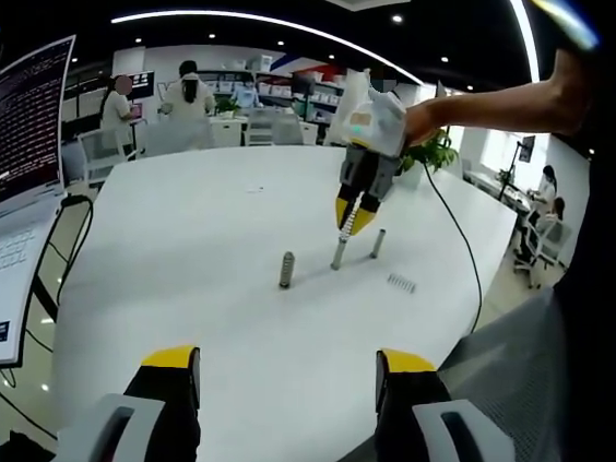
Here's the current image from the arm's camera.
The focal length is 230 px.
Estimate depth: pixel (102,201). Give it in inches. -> It's roughly 18.4 in from the lens.
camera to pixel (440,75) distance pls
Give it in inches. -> Its depth is about 163.8 in.
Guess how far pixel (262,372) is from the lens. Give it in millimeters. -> Maybe 207 mm.
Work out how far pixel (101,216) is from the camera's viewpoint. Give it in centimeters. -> About 40.0 cm.
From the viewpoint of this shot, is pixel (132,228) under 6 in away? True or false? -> false
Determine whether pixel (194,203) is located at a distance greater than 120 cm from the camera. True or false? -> false
